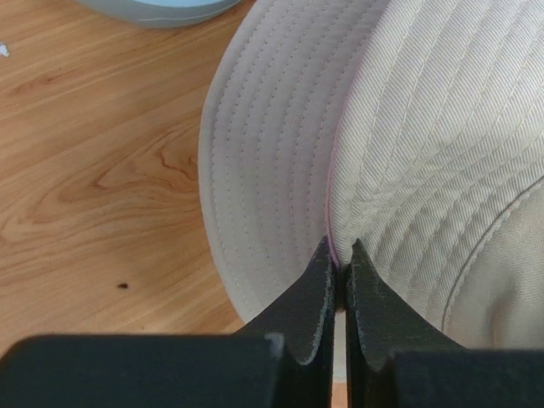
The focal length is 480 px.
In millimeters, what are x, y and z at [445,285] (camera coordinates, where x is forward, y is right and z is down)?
(135, 51, 24)

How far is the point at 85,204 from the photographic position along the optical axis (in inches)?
11.96

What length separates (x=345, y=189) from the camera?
0.127 meters

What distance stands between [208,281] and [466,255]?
0.691 feet

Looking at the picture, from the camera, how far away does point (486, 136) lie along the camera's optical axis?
128 mm

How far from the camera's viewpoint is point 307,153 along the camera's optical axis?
146 millimetres

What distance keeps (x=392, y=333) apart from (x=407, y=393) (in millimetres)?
47

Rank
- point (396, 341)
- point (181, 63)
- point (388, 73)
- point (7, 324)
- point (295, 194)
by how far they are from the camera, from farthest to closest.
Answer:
point (181, 63) → point (7, 324) → point (295, 194) → point (388, 73) → point (396, 341)

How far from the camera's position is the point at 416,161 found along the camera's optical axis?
131mm

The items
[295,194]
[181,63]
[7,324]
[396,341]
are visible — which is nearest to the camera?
[396,341]

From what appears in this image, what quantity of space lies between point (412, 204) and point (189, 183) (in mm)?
209

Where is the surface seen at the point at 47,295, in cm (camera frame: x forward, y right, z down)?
(29.3, -12.5, 5.1)

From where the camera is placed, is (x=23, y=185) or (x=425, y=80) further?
(x=23, y=185)

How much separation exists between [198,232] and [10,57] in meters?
0.149

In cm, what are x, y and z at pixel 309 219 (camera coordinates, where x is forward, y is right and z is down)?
(14.7, 1.2, 0.5)

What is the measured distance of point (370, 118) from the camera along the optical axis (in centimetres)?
12.5

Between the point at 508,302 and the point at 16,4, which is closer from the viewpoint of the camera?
the point at 508,302

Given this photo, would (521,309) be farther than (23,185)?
No

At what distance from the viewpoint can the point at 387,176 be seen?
13.0cm

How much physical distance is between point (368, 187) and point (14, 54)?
0.260 m

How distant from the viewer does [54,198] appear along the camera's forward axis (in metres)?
0.299

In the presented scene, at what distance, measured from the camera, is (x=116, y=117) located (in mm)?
313

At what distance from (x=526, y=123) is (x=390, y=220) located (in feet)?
0.157
